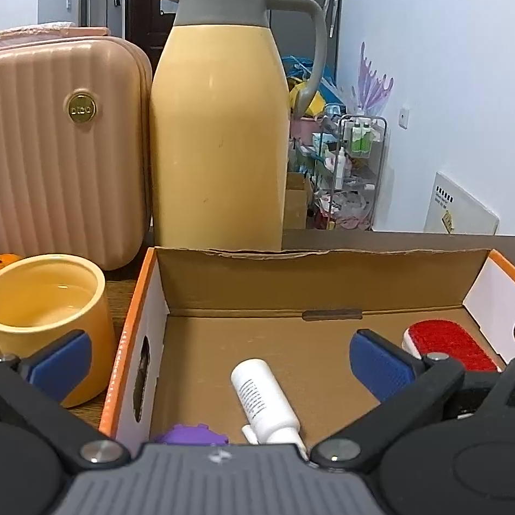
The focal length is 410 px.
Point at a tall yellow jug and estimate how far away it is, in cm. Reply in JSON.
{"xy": [221, 126], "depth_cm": 34.5}
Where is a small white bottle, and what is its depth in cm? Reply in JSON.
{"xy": [264, 401], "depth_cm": 24.0}
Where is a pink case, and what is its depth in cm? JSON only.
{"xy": [12, 148], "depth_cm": 33.6}
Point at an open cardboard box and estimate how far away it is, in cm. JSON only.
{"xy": [311, 268], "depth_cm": 34.0}
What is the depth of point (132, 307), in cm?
25.3
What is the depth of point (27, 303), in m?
0.289
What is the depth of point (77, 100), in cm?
32.2
